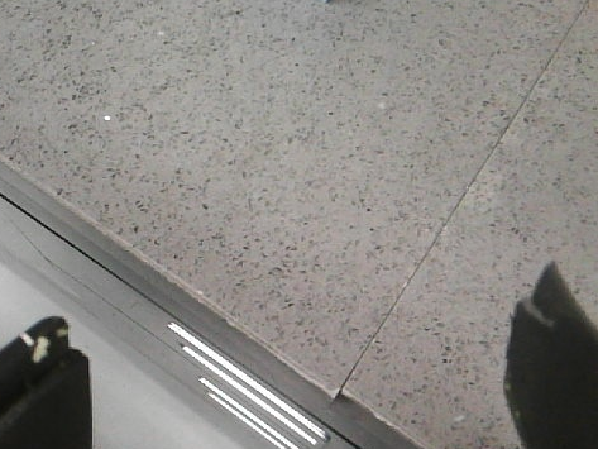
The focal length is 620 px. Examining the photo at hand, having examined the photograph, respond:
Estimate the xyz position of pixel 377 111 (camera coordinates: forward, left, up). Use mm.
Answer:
(335, -42, 61)

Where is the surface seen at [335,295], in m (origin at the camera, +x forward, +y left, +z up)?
(0.292, -0.017, -0.033)

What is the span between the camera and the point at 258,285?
0.960 feet

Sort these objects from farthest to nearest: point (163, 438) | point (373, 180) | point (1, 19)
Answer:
point (163, 438) → point (1, 19) → point (373, 180)

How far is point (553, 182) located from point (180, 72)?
206 millimetres

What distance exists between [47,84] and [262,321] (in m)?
0.18

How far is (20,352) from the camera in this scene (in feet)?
0.32

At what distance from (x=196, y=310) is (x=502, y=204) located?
0.16 meters

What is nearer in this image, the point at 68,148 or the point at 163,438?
the point at 68,148

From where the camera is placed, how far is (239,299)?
289mm

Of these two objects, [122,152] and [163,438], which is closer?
[122,152]

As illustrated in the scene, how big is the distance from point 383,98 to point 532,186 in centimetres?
9.0

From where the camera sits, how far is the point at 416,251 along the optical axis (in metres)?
0.30

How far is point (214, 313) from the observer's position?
0.29 m

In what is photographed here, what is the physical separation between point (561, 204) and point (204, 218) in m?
0.18

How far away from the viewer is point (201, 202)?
30.9 cm

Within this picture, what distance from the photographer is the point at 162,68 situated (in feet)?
1.12

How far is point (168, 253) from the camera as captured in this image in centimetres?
29.7

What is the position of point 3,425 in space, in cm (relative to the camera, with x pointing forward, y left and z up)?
(8.8, 4.1, -2.8)

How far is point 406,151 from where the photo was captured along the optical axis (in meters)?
0.33

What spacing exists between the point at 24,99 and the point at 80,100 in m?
0.03

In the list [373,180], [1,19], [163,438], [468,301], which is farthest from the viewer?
[163,438]

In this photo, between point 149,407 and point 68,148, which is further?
point 149,407
